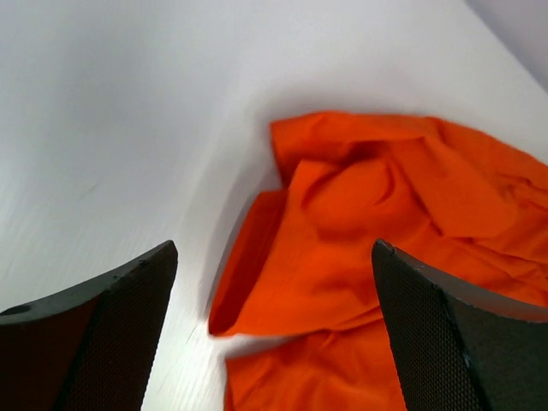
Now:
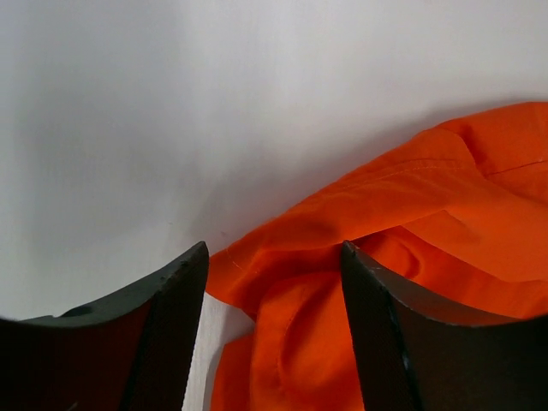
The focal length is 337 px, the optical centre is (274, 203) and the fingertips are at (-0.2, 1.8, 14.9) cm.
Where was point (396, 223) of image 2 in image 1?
[386, 137]
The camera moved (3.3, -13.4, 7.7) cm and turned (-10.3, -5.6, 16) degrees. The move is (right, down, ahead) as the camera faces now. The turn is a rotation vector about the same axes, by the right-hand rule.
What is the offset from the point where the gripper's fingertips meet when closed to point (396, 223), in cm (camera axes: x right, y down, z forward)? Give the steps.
Same point in image 1: (386, 137)
Lens distortion: small
Corrected for the turn = (386, 137) rotated by (10.3, 5.6, -16) degrees = (398, 31)
Shift in y = 31 - 223 = -192 px
Pixels from centre = 31 - 203 = -172 px
Depth = (focal length * move down - pixels from centre * move ahead) / shift = (337 * (-13.4) - (-172) * 7.7) / (-192) = (-4515.8 - (-1324.4)) / (-192) = -3191.4 / (-192) = 16.6 cm
Right of the camera = (x - centre x) * depth / focal length = (396 - 274) * 16.6 / 337 = 6.0 cm
Down from the camera = (y - centre y) * depth / focal length = (223 - 203) * 16.6 / 337 = 1.0 cm
From the fingertips = (right, down, depth) - fingertips = (6.0, 1.0, 16.6) - (-0.2, 1.8, 14.9) = (6.2, -0.8, 1.7) cm
Would the fingertips close on that exact spot? no
